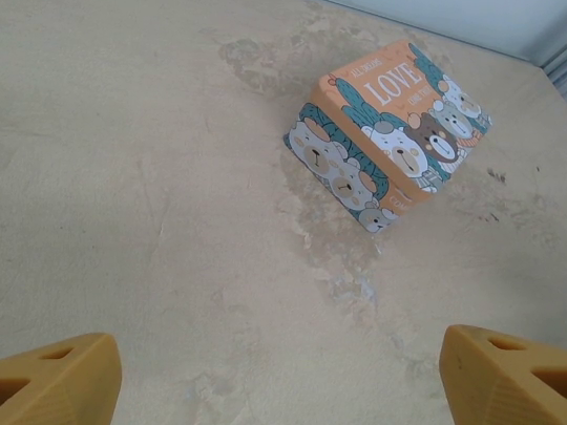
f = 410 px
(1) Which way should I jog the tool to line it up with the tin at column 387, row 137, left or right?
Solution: Right
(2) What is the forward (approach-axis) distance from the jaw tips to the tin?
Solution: ~0.242 m
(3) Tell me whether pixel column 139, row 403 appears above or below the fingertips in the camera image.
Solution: Below
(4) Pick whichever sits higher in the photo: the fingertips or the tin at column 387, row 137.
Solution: The tin at column 387, row 137
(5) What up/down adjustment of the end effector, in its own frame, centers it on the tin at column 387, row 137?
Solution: 0.027 m down
